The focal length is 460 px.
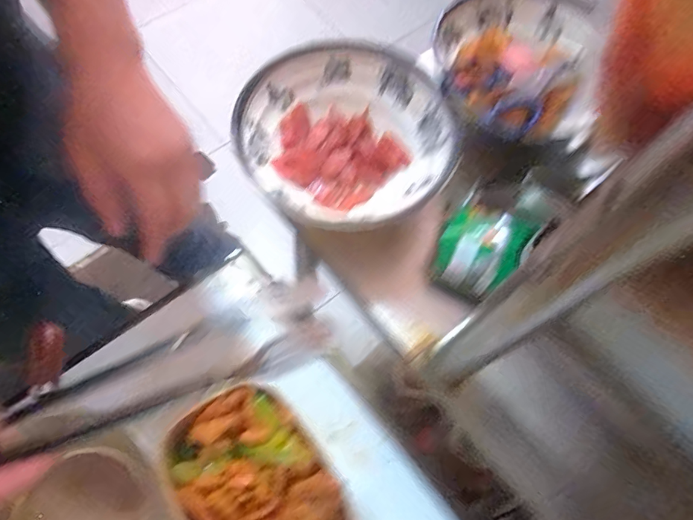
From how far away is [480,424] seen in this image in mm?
414

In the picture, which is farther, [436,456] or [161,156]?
[436,456]

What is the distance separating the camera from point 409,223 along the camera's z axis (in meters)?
0.522

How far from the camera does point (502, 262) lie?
43.9 cm

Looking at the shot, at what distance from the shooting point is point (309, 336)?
50.4 cm

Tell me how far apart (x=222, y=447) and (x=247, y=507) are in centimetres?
4.9

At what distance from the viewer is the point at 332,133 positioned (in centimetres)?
48.1

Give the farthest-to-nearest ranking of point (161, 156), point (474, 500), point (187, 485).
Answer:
point (474, 500)
point (187, 485)
point (161, 156)

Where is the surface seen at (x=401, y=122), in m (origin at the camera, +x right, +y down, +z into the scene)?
(0.057, -0.143, 0.489)

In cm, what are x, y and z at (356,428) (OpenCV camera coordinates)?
(0.9, 17.1, 47.6)

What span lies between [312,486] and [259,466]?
4.6cm

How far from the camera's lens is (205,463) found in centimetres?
37.2

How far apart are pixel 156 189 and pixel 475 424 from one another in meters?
0.328

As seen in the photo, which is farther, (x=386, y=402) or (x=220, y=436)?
(x=386, y=402)

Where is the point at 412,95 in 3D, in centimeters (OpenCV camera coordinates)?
(6.7, -16.7, 47.9)

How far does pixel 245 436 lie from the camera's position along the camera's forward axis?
38.5 cm

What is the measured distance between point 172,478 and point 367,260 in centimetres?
30.7

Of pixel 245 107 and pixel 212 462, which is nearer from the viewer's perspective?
pixel 212 462

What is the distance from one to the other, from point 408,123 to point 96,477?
20.19 inches

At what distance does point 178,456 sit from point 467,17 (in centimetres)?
53.4

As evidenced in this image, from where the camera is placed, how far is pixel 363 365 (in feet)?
1.602

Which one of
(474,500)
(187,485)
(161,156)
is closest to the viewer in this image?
(161,156)

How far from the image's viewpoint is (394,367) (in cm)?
47.0
